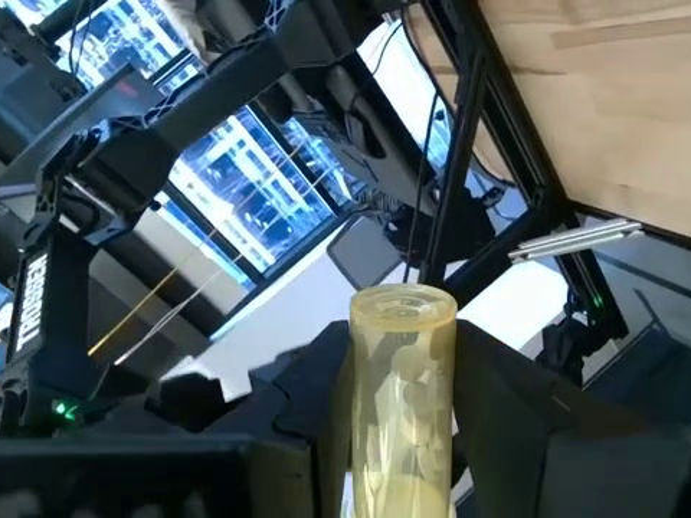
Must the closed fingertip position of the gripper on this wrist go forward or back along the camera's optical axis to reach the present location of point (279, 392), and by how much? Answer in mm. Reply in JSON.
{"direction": "back", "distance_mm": 37}

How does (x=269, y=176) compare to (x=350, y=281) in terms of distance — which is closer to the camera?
(x=350, y=281)

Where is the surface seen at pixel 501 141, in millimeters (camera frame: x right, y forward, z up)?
(198, 583, 148)

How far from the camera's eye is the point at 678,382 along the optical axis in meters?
2.21

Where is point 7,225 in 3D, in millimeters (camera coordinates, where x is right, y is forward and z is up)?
(-2179, 3058, 218)

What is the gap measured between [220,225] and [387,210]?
58.97 inches

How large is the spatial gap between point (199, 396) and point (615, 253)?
8.280 feet

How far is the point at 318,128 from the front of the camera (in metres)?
1.08

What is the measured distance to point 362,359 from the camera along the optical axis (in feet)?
0.32

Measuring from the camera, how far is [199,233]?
11.485ft

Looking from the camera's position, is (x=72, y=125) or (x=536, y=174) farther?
(x=72, y=125)

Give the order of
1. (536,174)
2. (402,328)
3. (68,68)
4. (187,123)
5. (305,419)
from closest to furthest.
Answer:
(305,419), (402,328), (187,123), (536,174), (68,68)

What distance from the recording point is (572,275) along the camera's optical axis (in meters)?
0.69

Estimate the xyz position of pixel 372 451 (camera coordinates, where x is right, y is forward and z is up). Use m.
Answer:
(0.006, 0.101, -0.042)

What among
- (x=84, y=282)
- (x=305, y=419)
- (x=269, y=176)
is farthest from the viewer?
(x=269, y=176)

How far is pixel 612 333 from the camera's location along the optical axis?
70.9 centimetres

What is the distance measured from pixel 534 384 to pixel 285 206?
3.56 m

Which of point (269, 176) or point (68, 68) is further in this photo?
point (269, 176)

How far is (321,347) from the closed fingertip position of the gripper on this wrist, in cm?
2.7

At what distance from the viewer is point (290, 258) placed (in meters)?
3.63

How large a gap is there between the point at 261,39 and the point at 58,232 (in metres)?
0.25

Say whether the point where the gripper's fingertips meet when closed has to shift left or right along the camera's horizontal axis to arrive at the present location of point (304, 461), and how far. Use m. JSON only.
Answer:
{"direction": "left", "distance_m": 0.019}

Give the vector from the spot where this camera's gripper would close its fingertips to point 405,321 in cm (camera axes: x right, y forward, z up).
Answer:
(-0.2, -1.4, 0.6)

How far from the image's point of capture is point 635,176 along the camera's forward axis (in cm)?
44.7

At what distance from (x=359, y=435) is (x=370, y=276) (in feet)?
8.78

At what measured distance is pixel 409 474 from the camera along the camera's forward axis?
3.98 inches

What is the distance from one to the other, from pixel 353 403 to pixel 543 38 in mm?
439
